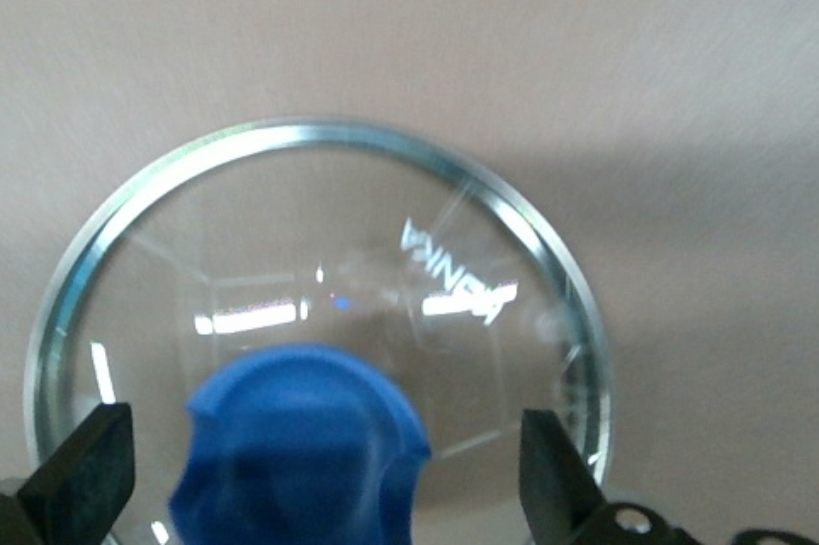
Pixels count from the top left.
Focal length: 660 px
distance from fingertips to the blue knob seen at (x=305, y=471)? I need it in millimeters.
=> 19 millimeters
